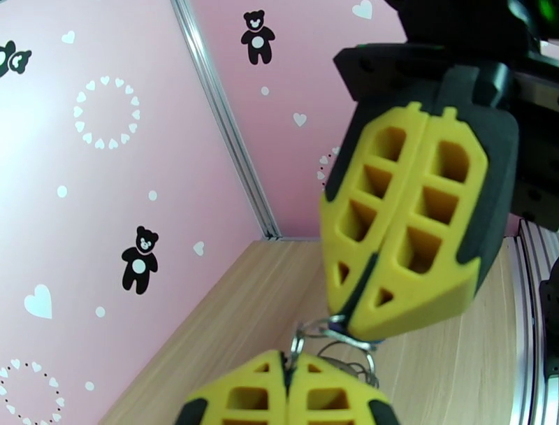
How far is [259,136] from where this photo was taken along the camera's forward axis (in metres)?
0.767

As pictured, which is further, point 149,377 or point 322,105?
point 322,105

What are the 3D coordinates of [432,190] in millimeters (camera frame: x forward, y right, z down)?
(66, 36, -7)

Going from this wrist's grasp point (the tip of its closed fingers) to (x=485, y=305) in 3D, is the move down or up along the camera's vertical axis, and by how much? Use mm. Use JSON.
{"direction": "down", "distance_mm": 97}

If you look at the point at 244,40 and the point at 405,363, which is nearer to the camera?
the point at 405,363

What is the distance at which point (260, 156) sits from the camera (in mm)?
803

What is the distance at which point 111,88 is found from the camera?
0.511 m

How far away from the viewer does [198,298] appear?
70.6 centimetres

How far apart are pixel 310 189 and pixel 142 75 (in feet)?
1.759

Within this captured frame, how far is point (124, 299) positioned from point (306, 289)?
1.308 feet

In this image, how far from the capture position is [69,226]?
1.473 feet

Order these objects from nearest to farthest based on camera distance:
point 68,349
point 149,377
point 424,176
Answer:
point 424,176 → point 68,349 → point 149,377

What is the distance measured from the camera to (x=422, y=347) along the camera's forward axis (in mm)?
383

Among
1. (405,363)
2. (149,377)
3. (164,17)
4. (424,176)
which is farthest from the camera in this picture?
(164,17)

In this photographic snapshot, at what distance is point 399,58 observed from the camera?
83mm

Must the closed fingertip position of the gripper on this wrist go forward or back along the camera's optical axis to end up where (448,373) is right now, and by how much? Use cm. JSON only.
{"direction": "forward", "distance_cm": 23.4}

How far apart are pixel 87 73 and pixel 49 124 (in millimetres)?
146

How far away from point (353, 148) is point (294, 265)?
63.1 cm

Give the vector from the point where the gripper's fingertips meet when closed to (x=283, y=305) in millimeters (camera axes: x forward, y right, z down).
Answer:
(504, -10, 131)

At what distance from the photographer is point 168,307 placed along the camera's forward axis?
24.84 inches

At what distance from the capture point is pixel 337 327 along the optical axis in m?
0.076

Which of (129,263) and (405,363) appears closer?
(405,363)

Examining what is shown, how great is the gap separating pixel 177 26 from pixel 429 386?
979 mm

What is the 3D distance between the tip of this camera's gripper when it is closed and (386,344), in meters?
0.393

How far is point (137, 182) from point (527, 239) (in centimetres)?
86.7

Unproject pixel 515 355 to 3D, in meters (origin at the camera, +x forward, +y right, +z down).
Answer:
(0.284, 0.337, 0.200)

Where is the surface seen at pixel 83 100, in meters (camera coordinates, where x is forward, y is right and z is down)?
(0.458, -0.433, -0.253)
